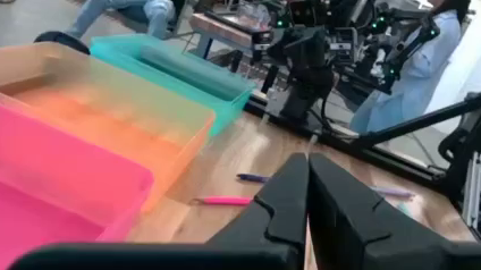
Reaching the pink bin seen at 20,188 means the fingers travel 24.5 cm to the left, 12.6 cm down and 18.8 cm forward.
